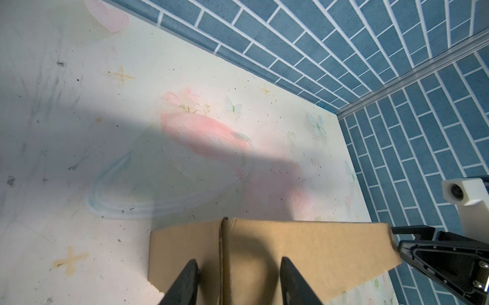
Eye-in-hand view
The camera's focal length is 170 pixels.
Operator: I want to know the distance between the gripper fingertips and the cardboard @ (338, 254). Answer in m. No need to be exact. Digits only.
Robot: 0.10
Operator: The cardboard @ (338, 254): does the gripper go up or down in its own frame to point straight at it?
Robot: down
